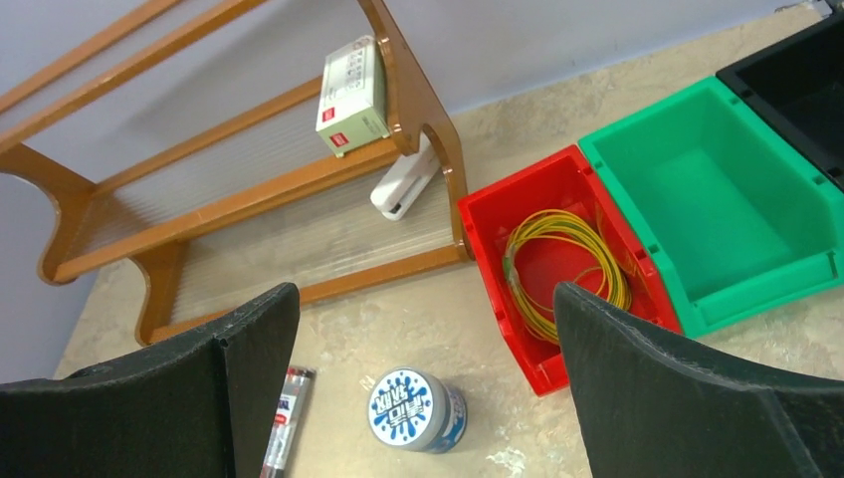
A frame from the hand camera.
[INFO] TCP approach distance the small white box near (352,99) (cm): 24
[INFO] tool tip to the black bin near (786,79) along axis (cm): 26
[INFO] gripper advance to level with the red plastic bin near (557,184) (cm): 22
